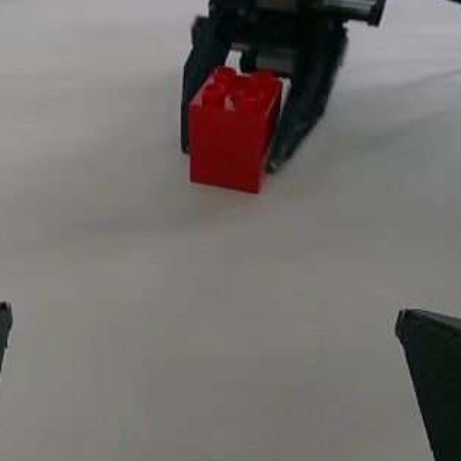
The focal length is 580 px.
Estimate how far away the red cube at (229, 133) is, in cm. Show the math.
Physical size: about 4.9 cm
Edge pixels: (220, 185), (241, 75)
Size in pixels = sqrt((241 - 220)^2 + (185 - 75)^2) = 112 px
Depth = focal length * physical size / size in pixels = 580 * 4.9 / 112 = 25.4 cm
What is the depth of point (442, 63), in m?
0.33
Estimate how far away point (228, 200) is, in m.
0.24
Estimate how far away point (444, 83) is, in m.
0.31
